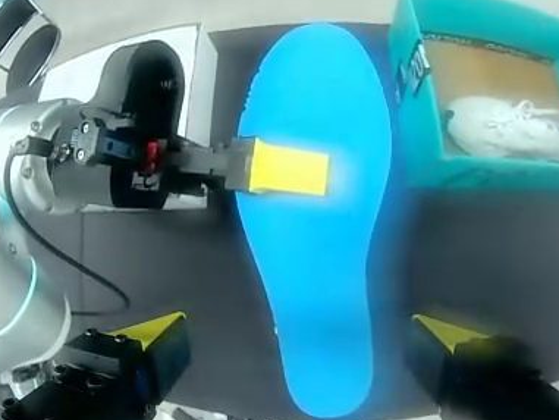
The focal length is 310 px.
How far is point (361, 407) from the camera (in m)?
0.43
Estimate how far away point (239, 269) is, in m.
0.47
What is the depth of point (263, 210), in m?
0.17
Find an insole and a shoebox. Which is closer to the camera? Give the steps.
Insole: pixel (314, 97), depth ≈ 16.9 cm
Shoebox: pixel (461, 43), depth ≈ 47.2 cm
Compare the depths: 16.9 < 47.2
Answer: insole
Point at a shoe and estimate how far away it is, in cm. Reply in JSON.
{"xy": [486, 127], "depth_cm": 39.3}
